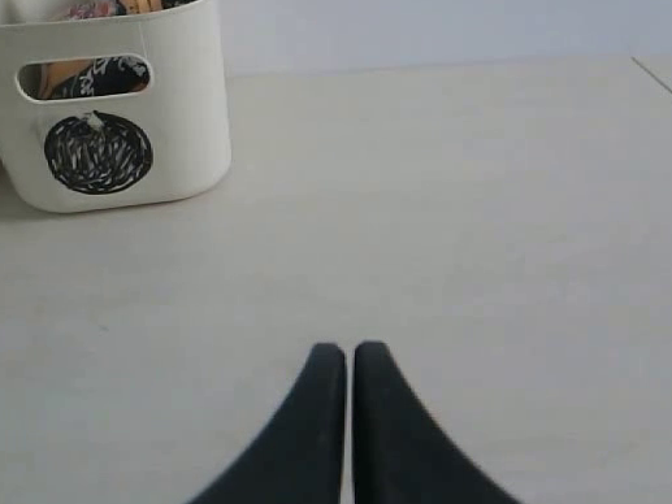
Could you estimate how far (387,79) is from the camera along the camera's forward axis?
25.54 inches

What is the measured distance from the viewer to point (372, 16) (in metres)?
0.63

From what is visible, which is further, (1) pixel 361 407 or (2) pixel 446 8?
(2) pixel 446 8

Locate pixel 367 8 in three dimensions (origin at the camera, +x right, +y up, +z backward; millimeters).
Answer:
(31, 241, -622)

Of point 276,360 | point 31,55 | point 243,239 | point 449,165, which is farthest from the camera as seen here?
point 449,165

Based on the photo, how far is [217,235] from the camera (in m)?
0.45

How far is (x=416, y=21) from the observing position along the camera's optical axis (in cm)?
63.3

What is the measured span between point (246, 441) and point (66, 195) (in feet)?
0.81

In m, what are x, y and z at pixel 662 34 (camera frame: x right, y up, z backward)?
(0.342, 0.228, -0.655)

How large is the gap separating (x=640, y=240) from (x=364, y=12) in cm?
35.3

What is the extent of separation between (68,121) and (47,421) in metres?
0.20

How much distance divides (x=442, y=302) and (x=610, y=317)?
95 mm

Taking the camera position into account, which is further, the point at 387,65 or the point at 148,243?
the point at 387,65

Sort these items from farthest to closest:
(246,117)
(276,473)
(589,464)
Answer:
(246,117), (589,464), (276,473)

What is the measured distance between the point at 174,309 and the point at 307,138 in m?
0.22

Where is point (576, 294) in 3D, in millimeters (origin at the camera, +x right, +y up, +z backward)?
(145, -25, -385)

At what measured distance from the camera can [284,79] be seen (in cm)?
65.7

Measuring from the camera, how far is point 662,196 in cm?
46.2

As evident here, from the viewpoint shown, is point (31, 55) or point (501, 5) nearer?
point (31, 55)

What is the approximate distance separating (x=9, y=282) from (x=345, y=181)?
24.0cm

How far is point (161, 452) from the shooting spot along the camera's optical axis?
0.32 m

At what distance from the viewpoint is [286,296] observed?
39.6 centimetres

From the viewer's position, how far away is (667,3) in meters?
0.63
